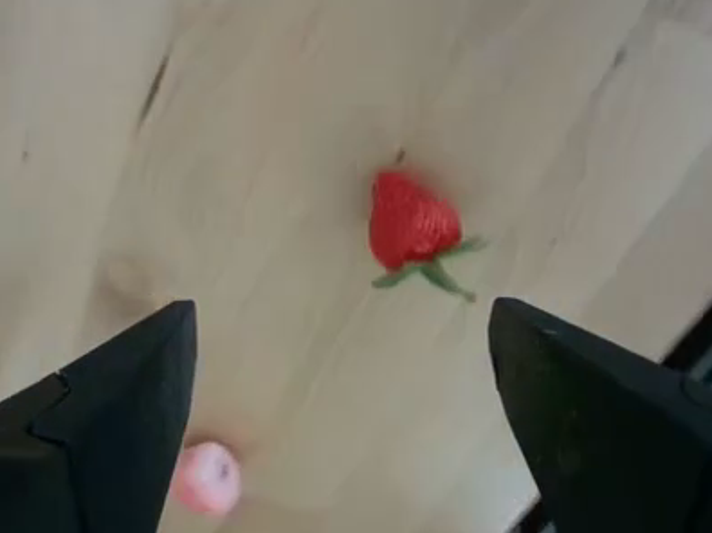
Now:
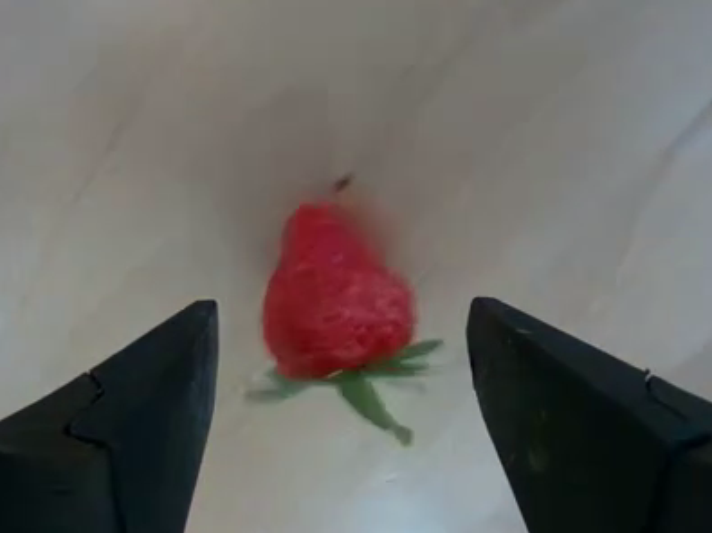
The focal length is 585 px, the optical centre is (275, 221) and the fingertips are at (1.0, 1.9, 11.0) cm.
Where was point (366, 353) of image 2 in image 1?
[434, 247]
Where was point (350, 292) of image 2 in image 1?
[418, 216]
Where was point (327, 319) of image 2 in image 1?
[407, 232]
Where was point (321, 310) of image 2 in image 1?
[401, 225]
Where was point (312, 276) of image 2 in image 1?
[394, 212]
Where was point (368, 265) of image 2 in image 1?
[425, 196]
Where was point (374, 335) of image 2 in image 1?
[437, 236]
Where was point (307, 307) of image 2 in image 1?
[392, 225]
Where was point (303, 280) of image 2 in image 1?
[388, 212]
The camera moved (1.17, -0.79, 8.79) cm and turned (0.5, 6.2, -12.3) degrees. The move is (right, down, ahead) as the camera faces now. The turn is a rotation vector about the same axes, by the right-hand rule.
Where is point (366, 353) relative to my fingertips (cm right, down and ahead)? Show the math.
Same point in image 1: (434, 247)
Lens distortion: small
Corrected for the turn = (434, 247) rotated by (-0.5, -6.2, 12.3) degrees = (359, 277)
Disparity in y = 277 - 353 = -76 px
Pixels from centre = 277 - 221 = 56 px
Depth = (focal length × move down - pixels from centre × move ahead) / disparity = (585 × (-0.79) - 56 × 8.79) / (-76) = (-462.15 - 492.24) / (-76) = -954.39 / (-76) = 12.6 cm
Right of the camera = (x - centre x) × depth / focal length = (366 - 275) × 12.6 / 585 = 2.0 cm
Down from the camera = (y - centre y) × depth / focal length = (353 - 221) × 12.6 / 585 = 2.8 cm
Offset = (right, down, depth) - fingertips = (2.0, 2.8, 12.6) - (1.0, 1.9, 11.0) = (1.0, 0.9, 1.6) cm
Would the fingertips close on that exact spot? maybe
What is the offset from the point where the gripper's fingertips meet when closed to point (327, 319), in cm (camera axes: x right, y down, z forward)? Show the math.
Same point in image 1: (407, 232)
Lens distortion: small
Corrected for the turn = (407, 232) rotated by (-0.5, -6.2, 12.3) degrees = (337, 258)
Disparity in y = 258 - 319 = -61 px
Pixels from centre = 258 - 221 = 37 px
Depth = (focal length × move down - pixels from centre × move ahead) / disparity = (585 × (-0.79) - 37 × 8.79) / (-61) = (-462.15 - 325.23) / (-61) = -787.38 / (-61) = 12.9 cm
Right of the camera = (x - centre x) × depth / focal length = (327 - 275) × 12.9 / 585 = 1.1 cm
Down from the camera = (y - centre y) × depth / focal length = (319 - 221) × 12.9 / 585 = 2.2 cm
Offset = (right, down, depth) - fingertips = (1.1, 2.2, 12.9) - (1.0, 1.9, 11.0) = (0.1, 0.3, 1.9) cm
Would the fingertips close on that exact spot? no
